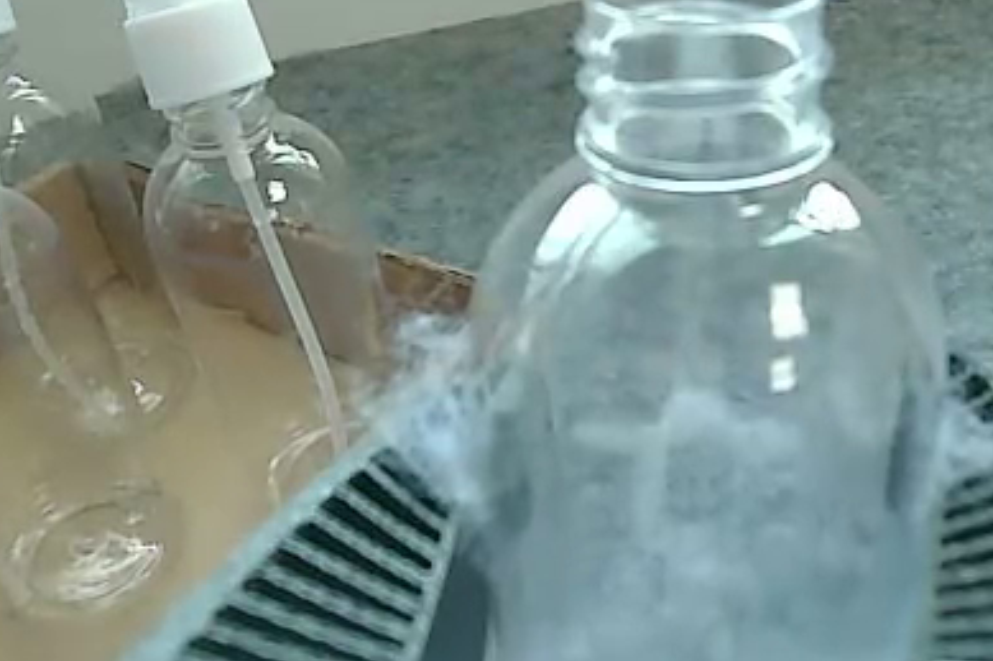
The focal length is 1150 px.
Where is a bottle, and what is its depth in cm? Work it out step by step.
Location: (256, 236)
Edge pixels: (143, 205), (320, 130)
Apparent size = sqrt((320 - 143)^2 + (205 - 130)^2) = 192 px
Real size: about 3.7 cm
Depth = focal length * real size / apparent size = 1150 * 3.7 / 192 = 22.2 cm
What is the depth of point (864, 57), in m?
0.422
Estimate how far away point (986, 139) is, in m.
0.372
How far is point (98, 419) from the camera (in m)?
0.291
